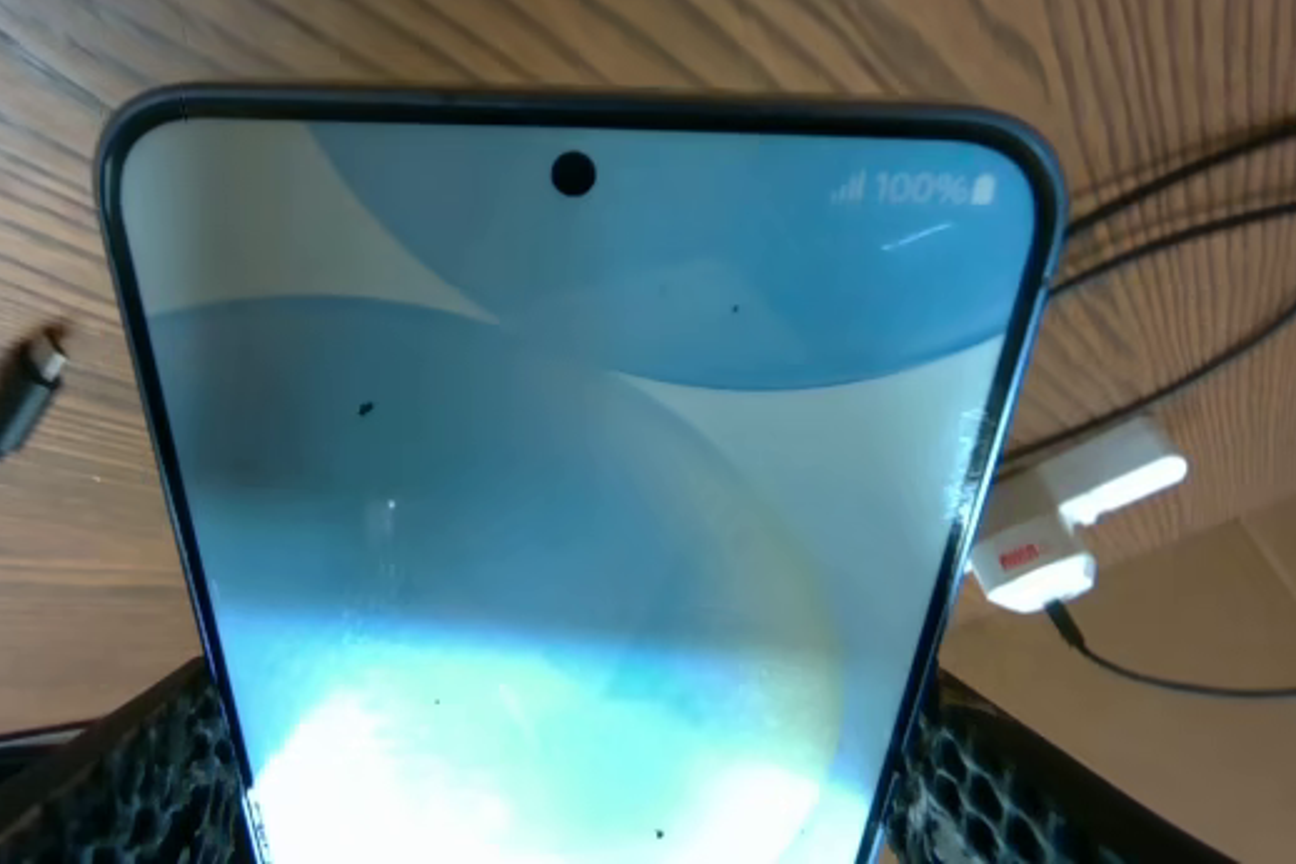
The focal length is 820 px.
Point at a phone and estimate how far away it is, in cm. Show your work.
Position in the image: (583, 348)
Edges: (162, 471), (983, 488)
Apparent size = √((983 - 162)² + (488 - 471)²) = 821 px
Actual size ≈ 7.6 cm
Depth = focal length · actual size / apparent size = 820 · 7.6 / 821 = 7.6 cm
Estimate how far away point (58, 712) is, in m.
0.362
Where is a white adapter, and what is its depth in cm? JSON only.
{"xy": [1032, 563], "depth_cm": 38.9}
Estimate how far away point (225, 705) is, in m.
0.085
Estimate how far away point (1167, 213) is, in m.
0.238
